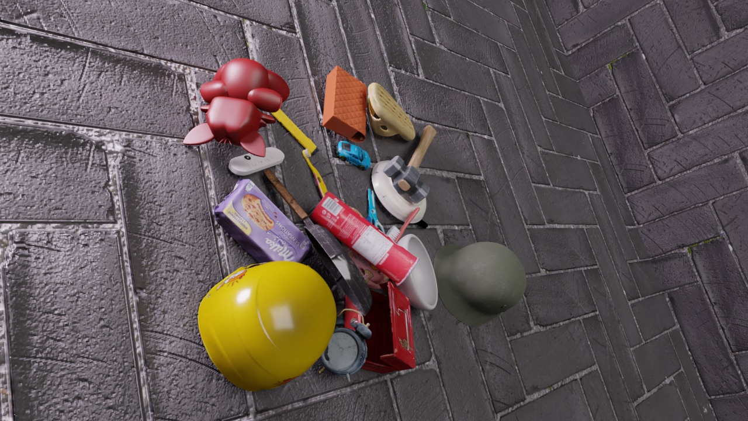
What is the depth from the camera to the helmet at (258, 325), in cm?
87.5
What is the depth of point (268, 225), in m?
0.966
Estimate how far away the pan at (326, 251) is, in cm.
103.5
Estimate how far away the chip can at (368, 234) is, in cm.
109.2
